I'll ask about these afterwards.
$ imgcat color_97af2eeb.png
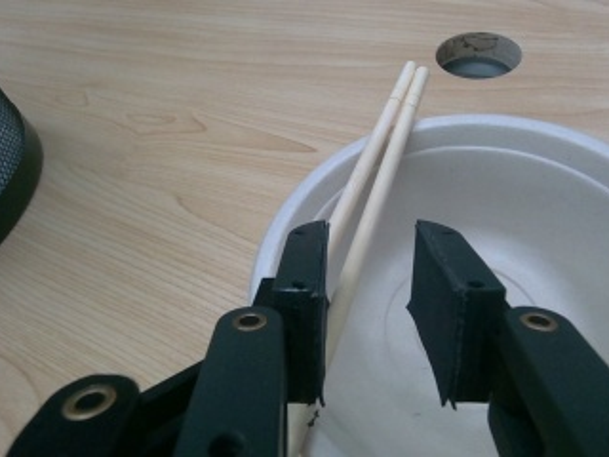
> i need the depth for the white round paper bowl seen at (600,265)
13.7 cm
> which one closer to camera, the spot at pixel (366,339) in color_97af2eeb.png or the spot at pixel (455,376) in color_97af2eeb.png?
The spot at pixel (455,376) in color_97af2eeb.png
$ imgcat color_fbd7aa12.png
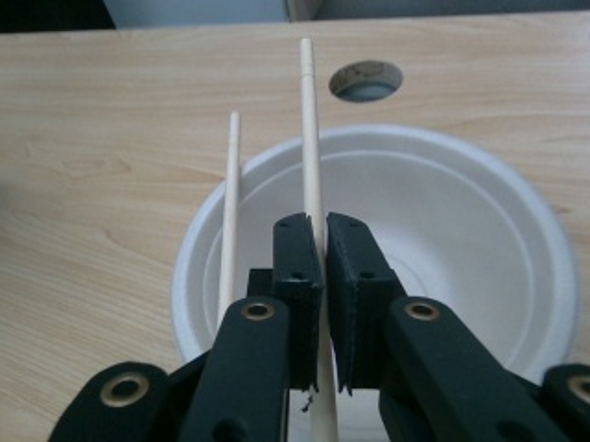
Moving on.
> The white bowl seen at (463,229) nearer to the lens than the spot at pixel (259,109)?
Yes
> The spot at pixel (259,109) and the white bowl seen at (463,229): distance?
16.9 cm
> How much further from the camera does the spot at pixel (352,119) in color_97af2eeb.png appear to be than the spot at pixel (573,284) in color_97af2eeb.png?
8.5 cm
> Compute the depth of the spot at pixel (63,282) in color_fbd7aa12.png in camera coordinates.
21.2 cm
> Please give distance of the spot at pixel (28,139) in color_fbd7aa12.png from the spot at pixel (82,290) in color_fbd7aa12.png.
17.7 cm
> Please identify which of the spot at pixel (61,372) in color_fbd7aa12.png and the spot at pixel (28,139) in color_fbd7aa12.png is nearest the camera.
The spot at pixel (61,372) in color_fbd7aa12.png
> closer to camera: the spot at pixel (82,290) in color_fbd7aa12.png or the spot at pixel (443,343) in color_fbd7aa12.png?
The spot at pixel (443,343) in color_fbd7aa12.png
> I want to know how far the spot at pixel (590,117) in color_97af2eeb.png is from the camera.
19.6 cm
